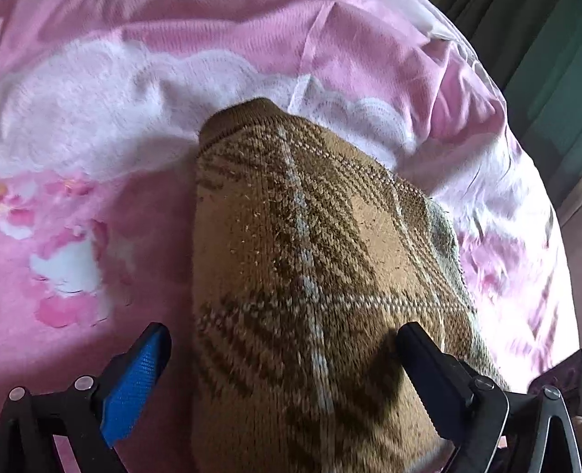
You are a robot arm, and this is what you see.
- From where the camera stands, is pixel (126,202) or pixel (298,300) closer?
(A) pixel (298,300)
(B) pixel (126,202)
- A
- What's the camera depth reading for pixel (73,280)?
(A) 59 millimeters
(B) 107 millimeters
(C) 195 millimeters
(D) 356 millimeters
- B
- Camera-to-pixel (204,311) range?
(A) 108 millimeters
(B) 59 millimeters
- A
